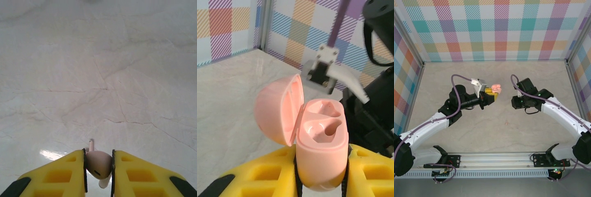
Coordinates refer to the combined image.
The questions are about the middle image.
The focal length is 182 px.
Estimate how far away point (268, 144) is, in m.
0.417
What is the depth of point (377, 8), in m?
0.149
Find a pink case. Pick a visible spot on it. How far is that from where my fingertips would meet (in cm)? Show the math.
Where the fingertips would meet: pixel (322, 155), depth ≈ 9.3 cm
Pink case: pixel (322, 157), depth ≈ 6.2 cm
Ahead = object depth - fingertip depth = 6.2 - 9.3 = -3.1 cm
Right of the fingertips ≈ 0.0 cm
Down from the fingertips ≈ -1.1 cm
Total distance = √(ahead² + right² + down²) = √((-3.1)² + 0.0² + (-1.1)²) = 3.3 cm
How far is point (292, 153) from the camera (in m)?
0.079
